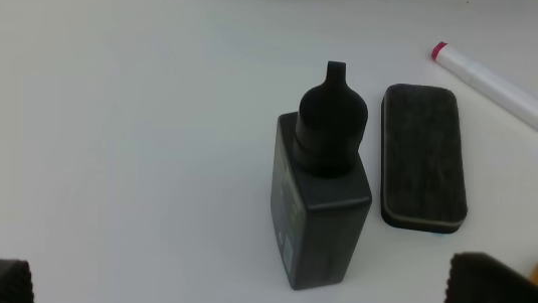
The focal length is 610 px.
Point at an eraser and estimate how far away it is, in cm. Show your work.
Position in the image: (422, 156)
Endpoints: (381, 158), (462, 158)
Size in the image = 462 - 381 = 81 px
Actual size ≈ 5.2 cm
Distance = focal length × actual size / size in the image = 610 × 5.2 / 81 = 39.2 cm
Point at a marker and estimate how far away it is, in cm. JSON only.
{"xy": [488, 82], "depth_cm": 45.5}
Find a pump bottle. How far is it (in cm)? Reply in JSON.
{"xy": [322, 194], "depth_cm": 29.7}
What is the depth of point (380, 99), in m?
0.465
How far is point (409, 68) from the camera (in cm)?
48.1
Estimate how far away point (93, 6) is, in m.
0.531
